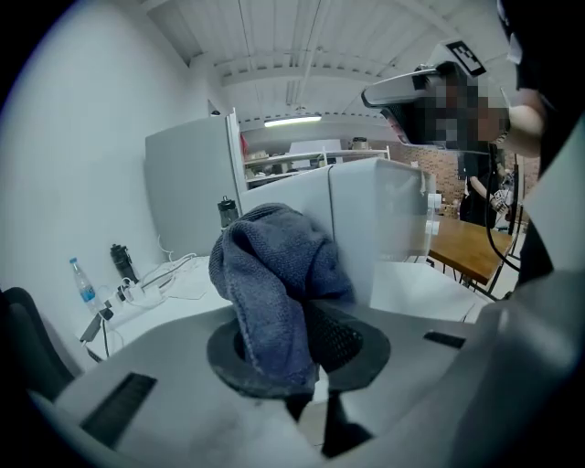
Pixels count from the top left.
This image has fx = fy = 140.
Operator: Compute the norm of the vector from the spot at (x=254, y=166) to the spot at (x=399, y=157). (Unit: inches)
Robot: About 182.9 inches.
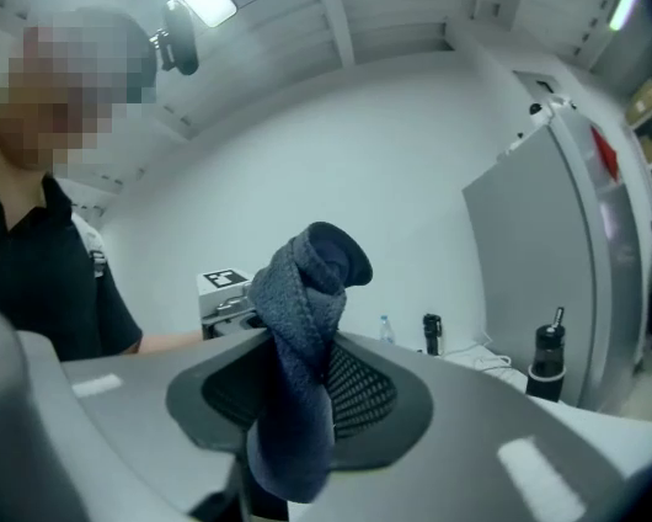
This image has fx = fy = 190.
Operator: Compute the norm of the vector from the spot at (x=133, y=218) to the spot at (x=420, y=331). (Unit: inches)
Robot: About 122.0 inches.
